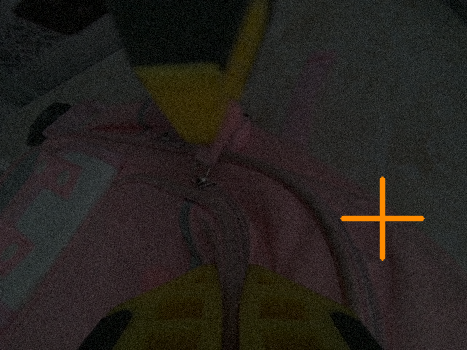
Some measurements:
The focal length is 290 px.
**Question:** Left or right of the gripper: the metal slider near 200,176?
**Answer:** Left

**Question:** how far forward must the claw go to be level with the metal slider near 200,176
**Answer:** About 6.2 centimetres

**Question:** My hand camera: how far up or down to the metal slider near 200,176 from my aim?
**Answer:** Up 0.9 centimetres

